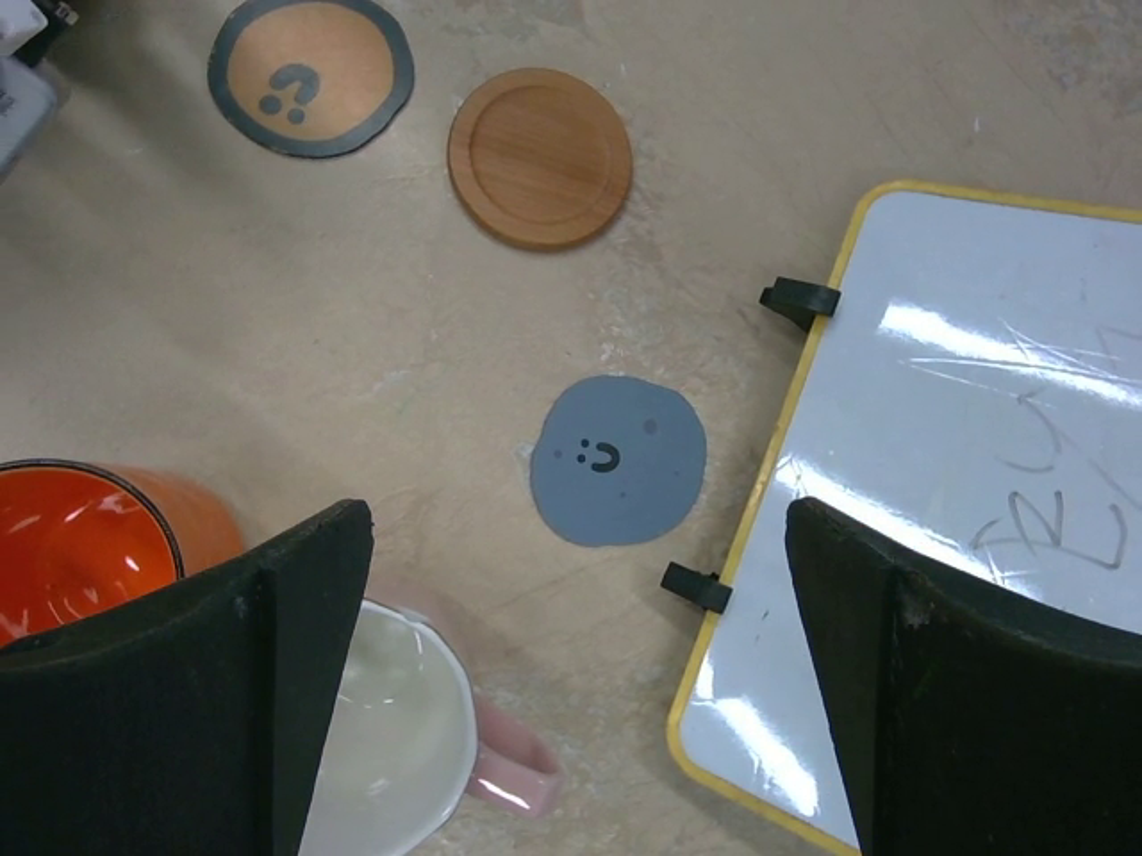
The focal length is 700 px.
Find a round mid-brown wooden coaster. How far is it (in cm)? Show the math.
Location: (541, 164)
Edge pixels: (448, 158), (630, 158)
Apparent size = 630 - 448 = 182 px
Real size: about 8.9 cm
Depth = focal length * real size / apparent size = 700 * 8.9 / 182 = 34.2 cm
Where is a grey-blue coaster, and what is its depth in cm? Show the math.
Location: (620, 450)
Edge pixels: (532, 460), (703, 460)
Apparent size = 703 - 532 = 171 px
Real size: about 8.5 cm
Depth = focal length * real size / apparent size = 700 * 8.5 / 171 = 34.8 cm
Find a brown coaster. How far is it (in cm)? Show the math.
Location: (311, 75)
Edge pixels: (209, 78), (413, 78)
Apparent size = 413 - 209 = 204 px
Real size: about 9.2 cm
Depth = focal length * real size / apparent size = 700 * 9.2 / 204 = 31.6 cm
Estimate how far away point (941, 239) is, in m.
0.327
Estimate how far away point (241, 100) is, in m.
0.320
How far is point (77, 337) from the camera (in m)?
0.302
